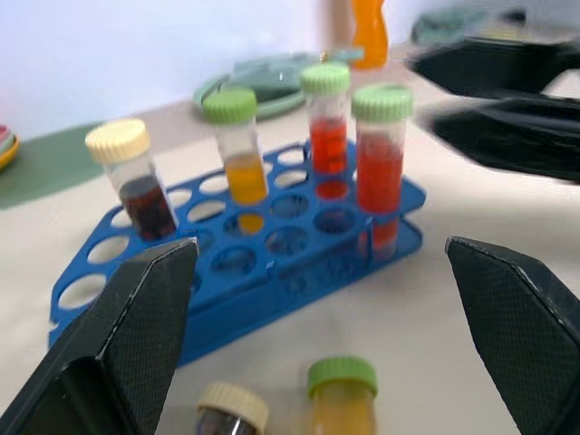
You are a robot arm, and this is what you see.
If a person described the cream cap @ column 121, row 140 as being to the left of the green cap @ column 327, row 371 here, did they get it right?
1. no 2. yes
2. yes
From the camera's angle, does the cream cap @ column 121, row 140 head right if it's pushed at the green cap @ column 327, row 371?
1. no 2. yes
2. yes
